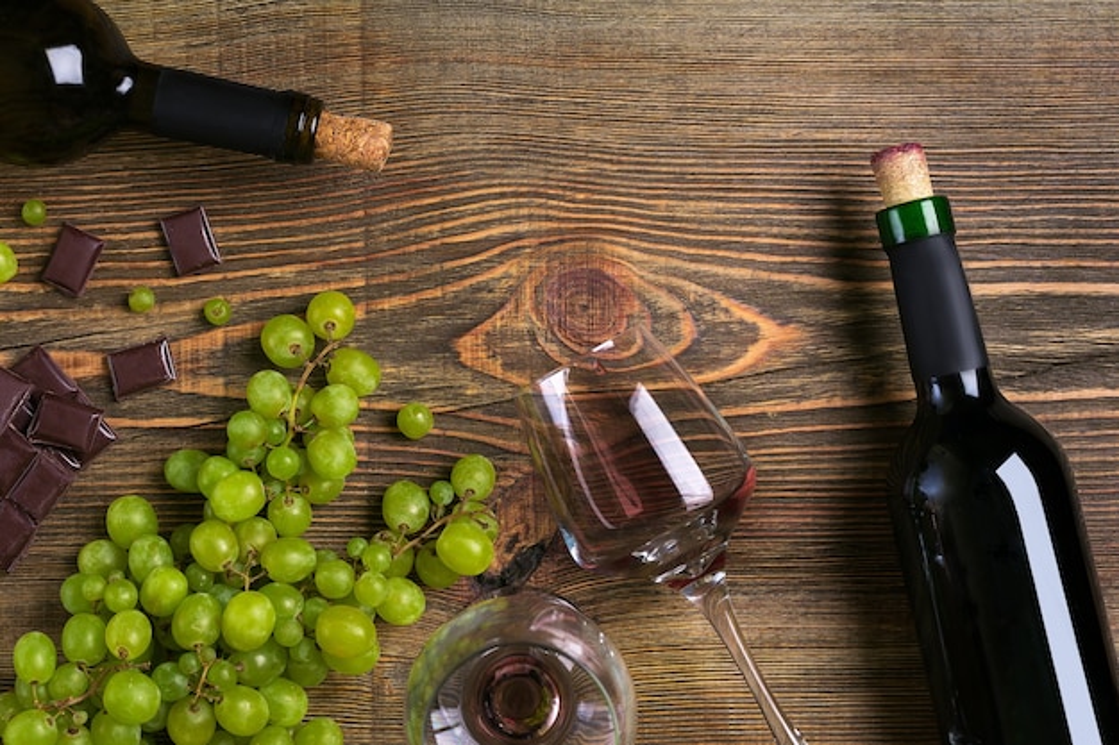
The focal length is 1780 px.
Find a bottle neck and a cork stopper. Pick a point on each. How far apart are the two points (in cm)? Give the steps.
Bottle neck: pixel (222, 113), depth ≈ 66.5 cm
Cork stopper: pixel (353, 142), depth ≈ 68.1 cm
Gap across the image ≈ 4.8 cm
Depth gap = 68.1 − 66.5 = 1.6 cm
Straight-line distance = √(gap across the image² + depth gap²) = √(4.8² + 1.6²) = 5.1 cm
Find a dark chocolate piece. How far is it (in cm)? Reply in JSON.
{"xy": [72, 259], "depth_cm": 71.1}
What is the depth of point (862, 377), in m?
0.707
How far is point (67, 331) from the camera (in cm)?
71.6
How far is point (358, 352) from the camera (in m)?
0.698
